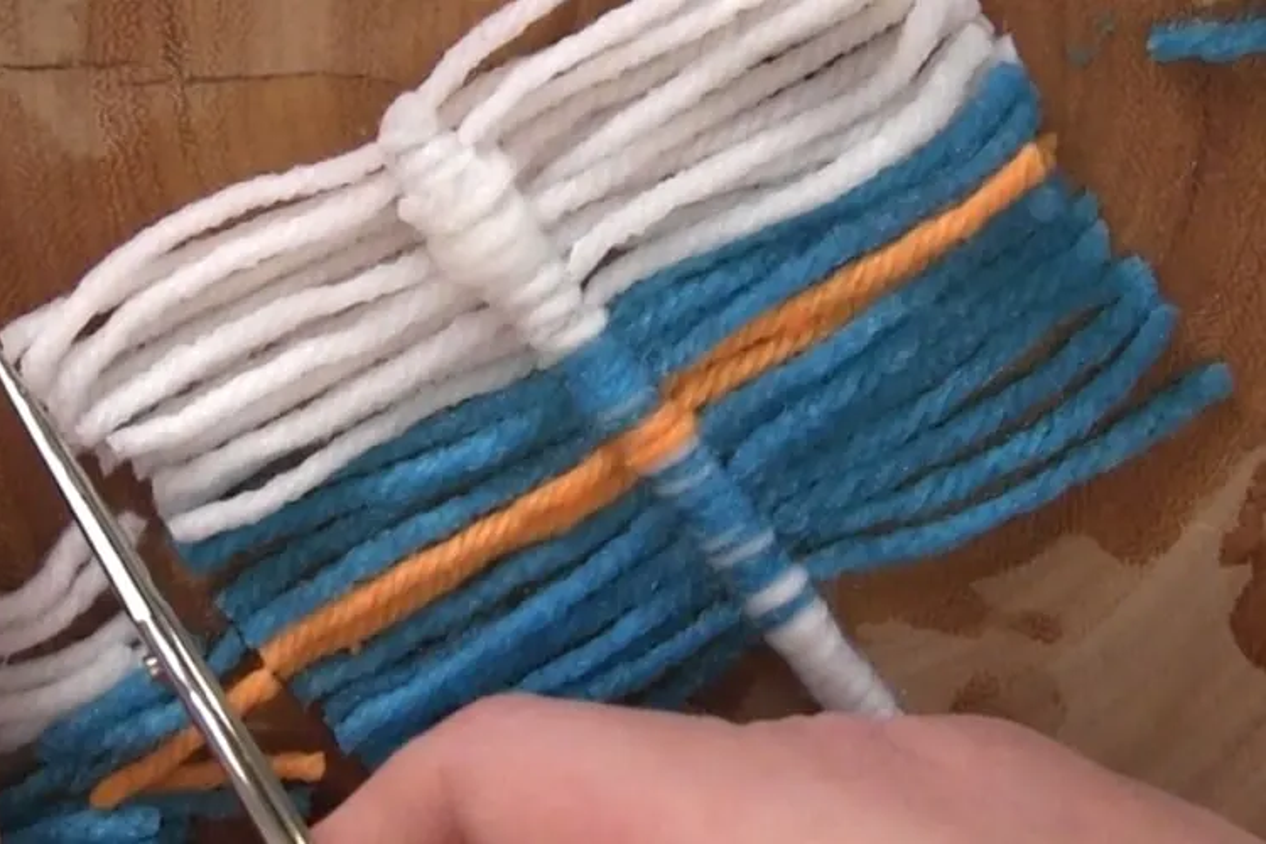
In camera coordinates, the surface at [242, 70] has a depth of 31.5 centimeters.
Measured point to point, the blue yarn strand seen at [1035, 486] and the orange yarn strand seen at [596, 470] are 4.6 centimeters apart.
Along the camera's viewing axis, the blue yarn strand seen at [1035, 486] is 33.1 centimeters out.
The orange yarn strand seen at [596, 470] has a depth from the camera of 31.6 centimeters.
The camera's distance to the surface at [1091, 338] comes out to 33.1 centimeters.
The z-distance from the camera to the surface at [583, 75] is 31.5 centimeters.
